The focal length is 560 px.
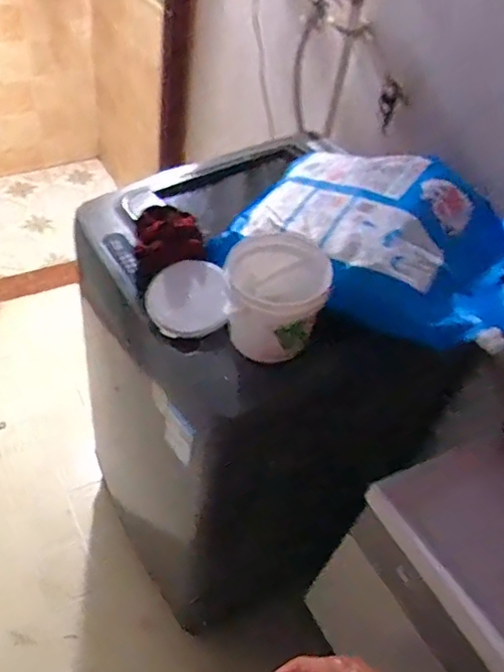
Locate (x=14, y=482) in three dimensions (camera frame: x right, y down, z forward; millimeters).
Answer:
(-709, 440, 1556)

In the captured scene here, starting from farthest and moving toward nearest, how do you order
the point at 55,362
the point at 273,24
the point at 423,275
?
the point at 55,362, the point at 273,24, the point at 423,275

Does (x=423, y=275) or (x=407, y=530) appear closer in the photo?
(x=407, y=530)

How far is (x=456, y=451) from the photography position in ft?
2.810

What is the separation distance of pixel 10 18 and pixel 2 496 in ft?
5.775

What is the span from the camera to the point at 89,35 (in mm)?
2129

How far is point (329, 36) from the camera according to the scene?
107.8 cm

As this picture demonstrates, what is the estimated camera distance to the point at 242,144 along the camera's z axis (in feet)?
4.932

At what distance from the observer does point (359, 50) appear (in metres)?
1.109

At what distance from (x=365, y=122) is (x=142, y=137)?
52.73 inches

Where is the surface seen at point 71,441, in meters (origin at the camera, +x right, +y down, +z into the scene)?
(-0.551, 0.325, 1.623)

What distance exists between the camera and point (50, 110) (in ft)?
7.805

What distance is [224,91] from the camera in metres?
1.501

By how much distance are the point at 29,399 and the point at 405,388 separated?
124.2cm

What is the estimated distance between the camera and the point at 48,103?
2.355 m

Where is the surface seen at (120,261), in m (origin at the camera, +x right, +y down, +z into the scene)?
(-0.208, -0.114, 0.870)

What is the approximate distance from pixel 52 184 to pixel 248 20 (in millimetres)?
1429

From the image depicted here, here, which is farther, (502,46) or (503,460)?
(502,46)

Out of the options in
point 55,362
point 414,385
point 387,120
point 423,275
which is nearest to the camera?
point 423,275

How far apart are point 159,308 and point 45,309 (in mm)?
1166

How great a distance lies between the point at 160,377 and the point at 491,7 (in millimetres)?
737

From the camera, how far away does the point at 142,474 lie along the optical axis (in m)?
1.326

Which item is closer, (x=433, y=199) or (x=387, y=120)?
(x=433, y=199)
